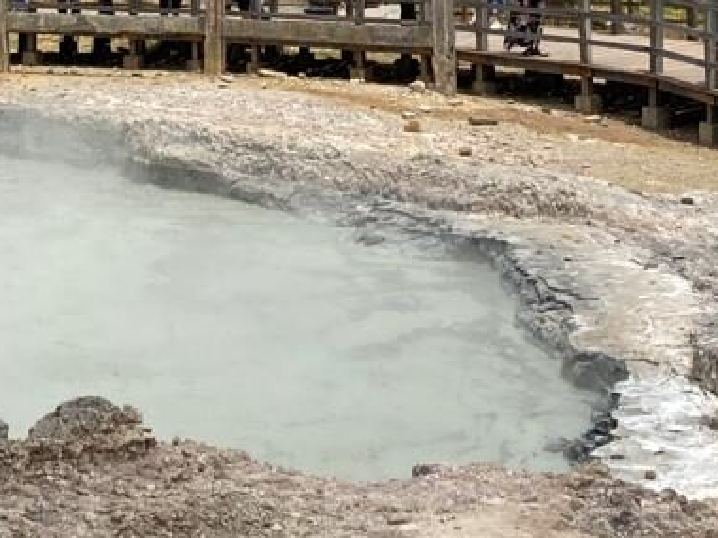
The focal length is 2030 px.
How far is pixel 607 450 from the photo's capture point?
751cm

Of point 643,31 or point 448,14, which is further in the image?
point 643,31

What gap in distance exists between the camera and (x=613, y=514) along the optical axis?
21.2 ft

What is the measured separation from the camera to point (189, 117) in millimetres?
14524

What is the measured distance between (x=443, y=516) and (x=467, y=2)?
11.5 meters

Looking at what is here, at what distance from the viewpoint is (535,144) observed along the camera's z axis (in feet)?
45.9

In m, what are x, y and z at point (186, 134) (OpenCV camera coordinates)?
(-1.19, -0.93, 13.99)

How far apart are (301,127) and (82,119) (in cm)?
172

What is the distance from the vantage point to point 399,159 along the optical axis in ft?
42.7

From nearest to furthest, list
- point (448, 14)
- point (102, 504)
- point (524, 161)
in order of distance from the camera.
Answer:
point (102, 504) < point (524, 161) < point (448, 14)

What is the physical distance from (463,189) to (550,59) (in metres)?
4.85

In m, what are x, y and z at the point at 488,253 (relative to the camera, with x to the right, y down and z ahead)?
(0.68, -0.08, 10.81)

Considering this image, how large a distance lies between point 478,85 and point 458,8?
65.0 inches

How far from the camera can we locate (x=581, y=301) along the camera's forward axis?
31.4ft

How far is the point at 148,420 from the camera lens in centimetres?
822

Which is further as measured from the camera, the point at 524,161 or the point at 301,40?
the point at 301,40

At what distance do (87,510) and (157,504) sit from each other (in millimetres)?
226

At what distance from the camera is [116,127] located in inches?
569

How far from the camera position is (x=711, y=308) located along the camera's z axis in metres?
9.29

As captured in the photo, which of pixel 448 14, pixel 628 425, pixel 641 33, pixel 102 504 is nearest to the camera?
pixel 102 504

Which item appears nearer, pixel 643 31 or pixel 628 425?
pixel 628 425

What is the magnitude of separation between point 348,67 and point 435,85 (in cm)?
145

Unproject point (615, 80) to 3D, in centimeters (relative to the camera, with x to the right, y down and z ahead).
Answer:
(196, -146, 1591)
